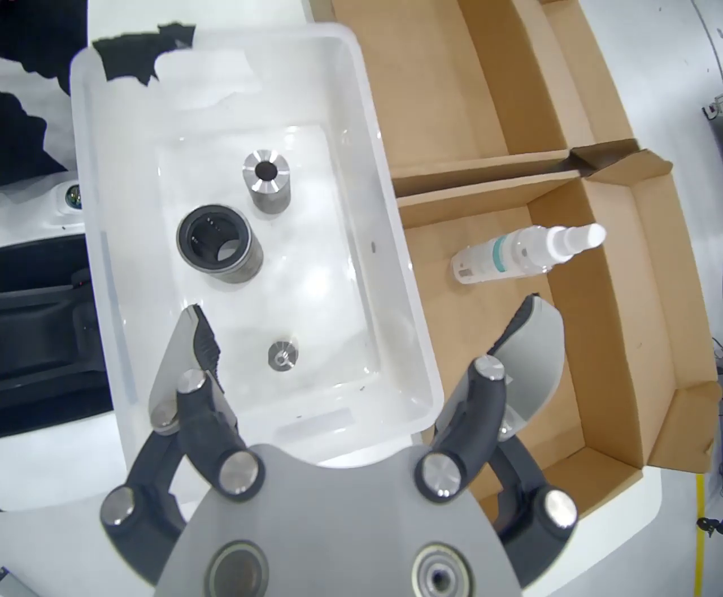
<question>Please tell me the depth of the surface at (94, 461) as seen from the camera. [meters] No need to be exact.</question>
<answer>0.41 m</answer>
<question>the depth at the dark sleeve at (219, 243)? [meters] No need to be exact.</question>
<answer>0.25 m</answer>
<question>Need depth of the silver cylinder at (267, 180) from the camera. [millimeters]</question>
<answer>221 mm</answer>
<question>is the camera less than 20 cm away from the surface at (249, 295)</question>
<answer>No</answer>
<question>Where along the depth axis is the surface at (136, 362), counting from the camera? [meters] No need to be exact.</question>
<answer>0.17 m</answer>
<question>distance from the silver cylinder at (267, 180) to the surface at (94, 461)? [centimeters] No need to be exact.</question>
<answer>55 cm</answer>
